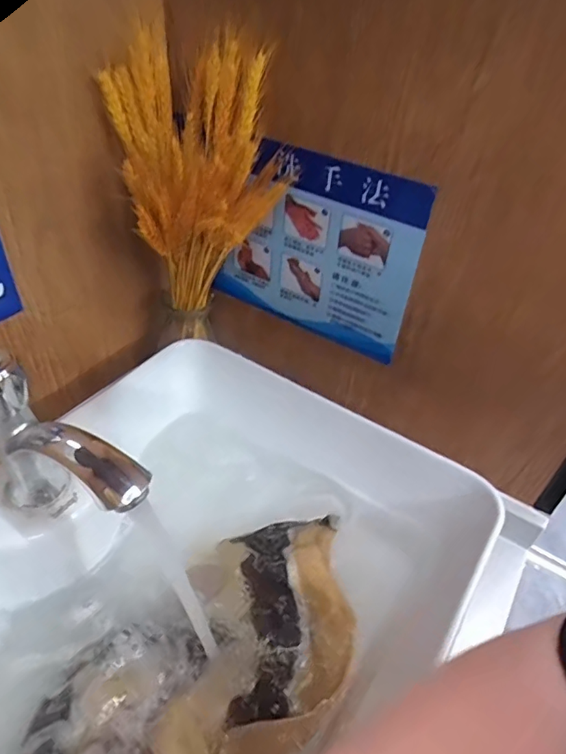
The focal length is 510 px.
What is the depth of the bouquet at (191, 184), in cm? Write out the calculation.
Opposite edges: (131, 43), (209, 336)
True size: about 30.0 cm
Size in the image = sqrt((209 - 131)^2 + (336 - 43)^2) = 303 px
Depth = focal length * true size / size in the image = 510 * 30.0 / 303 = 50.5 cm
